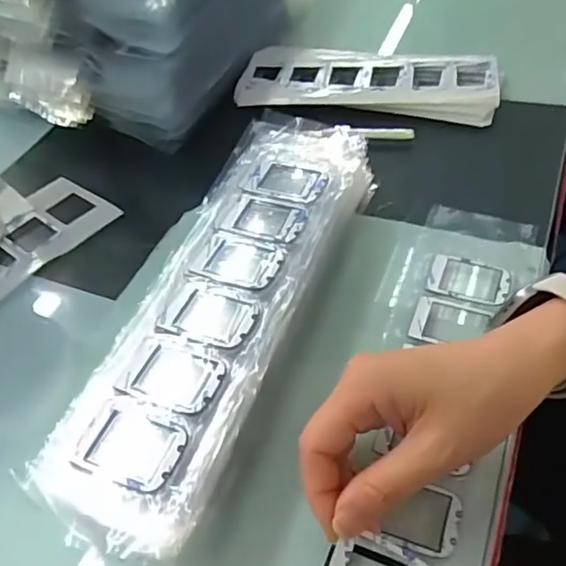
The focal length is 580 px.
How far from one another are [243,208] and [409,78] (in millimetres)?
263

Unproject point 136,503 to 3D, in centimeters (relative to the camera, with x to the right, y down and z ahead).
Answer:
(-6.5, 9.7, 24.9)

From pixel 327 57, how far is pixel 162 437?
0.447 metres

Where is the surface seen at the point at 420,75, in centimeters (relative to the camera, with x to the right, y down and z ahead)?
(12.9, -19.3, 55.0)

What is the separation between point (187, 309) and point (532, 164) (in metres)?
0.371

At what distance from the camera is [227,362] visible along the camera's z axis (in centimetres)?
29.6

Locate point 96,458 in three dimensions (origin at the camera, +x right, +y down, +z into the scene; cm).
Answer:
(-8.8, 8.3, 26.7)

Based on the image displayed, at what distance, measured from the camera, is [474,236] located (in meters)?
0.416

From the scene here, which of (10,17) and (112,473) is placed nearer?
(112,473)

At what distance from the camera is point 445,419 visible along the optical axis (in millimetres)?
241

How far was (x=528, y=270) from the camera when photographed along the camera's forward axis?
39.5 centimetres

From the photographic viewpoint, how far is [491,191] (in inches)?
21.31

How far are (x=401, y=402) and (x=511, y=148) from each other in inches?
13.98

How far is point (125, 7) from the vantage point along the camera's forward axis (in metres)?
0.462

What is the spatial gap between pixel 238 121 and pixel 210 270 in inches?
9.72

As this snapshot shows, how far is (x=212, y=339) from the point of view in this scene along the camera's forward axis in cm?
30.7

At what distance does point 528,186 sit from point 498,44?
19.42 inches

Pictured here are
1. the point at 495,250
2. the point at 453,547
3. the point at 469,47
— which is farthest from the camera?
the point at 469,47

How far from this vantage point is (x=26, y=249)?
0.449 meters

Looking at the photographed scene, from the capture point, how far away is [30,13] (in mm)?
457

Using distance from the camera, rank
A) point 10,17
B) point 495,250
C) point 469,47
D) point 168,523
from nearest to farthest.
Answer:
point 168,523 → point 495,250 → point 10,17 → point 469,47

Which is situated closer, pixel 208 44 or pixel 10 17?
pixel 10 17

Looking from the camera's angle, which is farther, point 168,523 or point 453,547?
point 453,547
